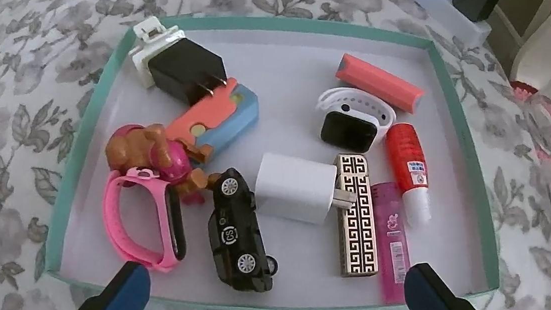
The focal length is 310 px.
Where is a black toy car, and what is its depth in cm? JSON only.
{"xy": [240, 237], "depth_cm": 16.3}
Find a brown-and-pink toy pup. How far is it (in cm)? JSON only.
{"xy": [160, 157], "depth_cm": 17.2}
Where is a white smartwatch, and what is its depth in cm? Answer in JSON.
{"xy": [351, 116], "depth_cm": 19.8}
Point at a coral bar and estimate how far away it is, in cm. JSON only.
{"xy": [378, 81], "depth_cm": 21.8}
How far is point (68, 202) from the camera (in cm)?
18.0
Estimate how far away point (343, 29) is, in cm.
25.8
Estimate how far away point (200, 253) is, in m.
0.189
